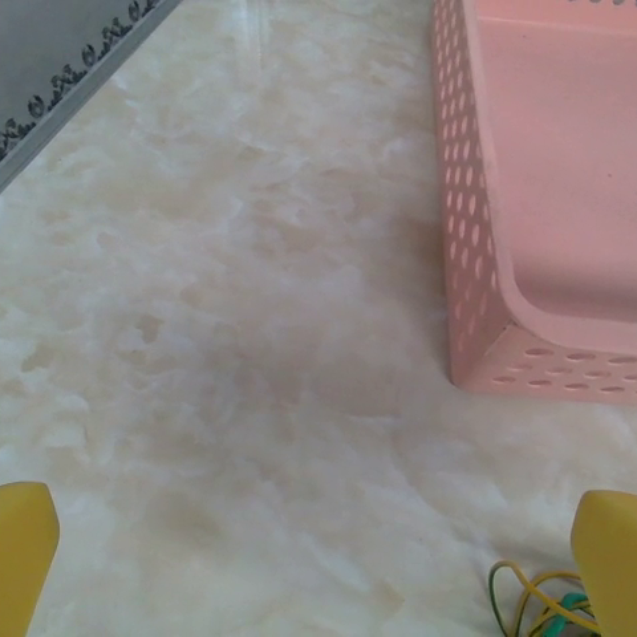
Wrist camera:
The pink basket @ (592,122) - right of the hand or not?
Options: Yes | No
Yes
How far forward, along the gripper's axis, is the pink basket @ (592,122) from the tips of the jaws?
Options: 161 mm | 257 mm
257 mm
